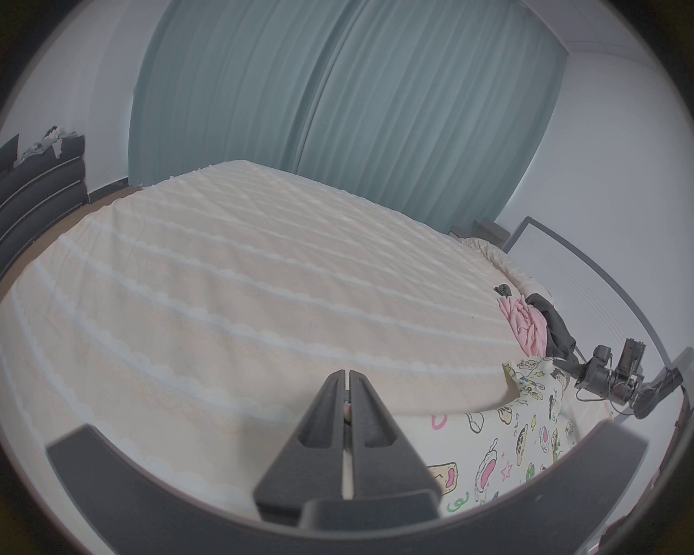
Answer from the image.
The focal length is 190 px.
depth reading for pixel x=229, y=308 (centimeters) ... 20
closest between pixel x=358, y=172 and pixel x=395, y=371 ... pixel x=395, y=371
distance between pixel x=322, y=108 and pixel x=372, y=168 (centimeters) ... 50
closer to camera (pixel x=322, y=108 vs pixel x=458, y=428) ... pixel x=458, y=428
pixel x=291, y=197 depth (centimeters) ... 57
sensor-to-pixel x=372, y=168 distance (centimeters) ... 113
